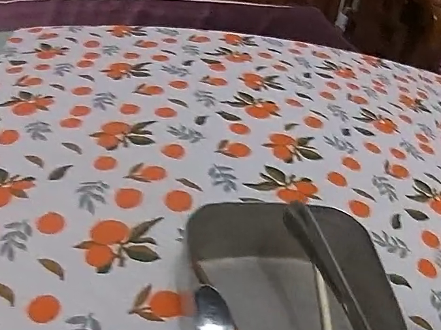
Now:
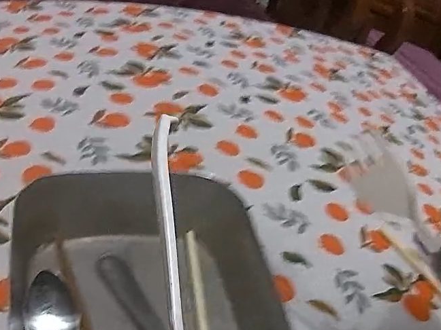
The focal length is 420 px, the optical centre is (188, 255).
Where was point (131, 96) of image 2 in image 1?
[248, 126]
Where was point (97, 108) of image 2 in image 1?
[220, 137]
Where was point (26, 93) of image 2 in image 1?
[152, 119]
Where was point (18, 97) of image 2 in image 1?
[144, 123]
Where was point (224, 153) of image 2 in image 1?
[334, 184]
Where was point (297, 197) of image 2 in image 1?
[397, 226]
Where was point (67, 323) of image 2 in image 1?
out of view
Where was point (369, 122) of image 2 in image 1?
out of view
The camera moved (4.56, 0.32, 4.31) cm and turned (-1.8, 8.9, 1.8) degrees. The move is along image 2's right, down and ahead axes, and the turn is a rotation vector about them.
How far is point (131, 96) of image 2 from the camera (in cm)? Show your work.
Match in image 1: (248, 126)
Lens distortion: too large to triangulate
Depth by eye ≈ 37.1 cm
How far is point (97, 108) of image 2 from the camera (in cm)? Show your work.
Match in image 1: (220, 137)
Lens distortion: too large to triangulate
Depth by eye ≈ 34.7 cm
